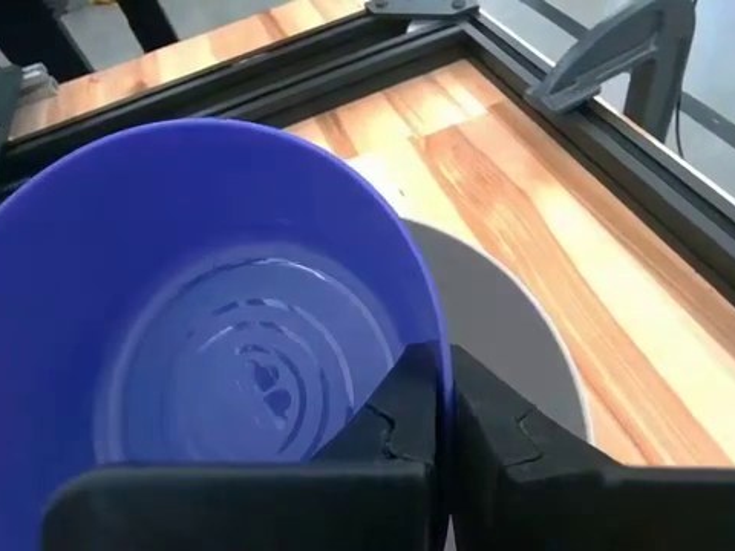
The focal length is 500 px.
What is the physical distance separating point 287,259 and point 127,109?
0.850ft

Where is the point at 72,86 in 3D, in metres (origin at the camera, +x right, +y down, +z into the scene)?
(-0.242, -0.156, 0.422)

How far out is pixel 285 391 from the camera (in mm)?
137

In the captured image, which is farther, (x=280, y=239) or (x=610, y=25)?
(x=610, y=25)

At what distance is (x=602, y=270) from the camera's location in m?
0.204

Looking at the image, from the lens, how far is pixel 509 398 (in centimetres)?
7.7

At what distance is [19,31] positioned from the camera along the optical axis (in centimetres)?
59.1

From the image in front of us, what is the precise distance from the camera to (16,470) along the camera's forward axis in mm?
124

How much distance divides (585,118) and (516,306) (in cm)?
15.5

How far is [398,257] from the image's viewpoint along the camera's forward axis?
0.105 m

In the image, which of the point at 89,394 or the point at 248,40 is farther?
the point at 248,40

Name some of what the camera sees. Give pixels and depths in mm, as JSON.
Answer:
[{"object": "grey bowl", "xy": [522, 345], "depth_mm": 127}]

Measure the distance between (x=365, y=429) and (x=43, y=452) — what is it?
10.6 cm

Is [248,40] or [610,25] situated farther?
[248,40]

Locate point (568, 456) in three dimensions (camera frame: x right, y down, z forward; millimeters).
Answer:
(25, 22, 60)

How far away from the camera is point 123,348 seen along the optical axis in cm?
14.5

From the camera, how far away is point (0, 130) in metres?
0.342

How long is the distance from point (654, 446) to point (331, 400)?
0.110 m
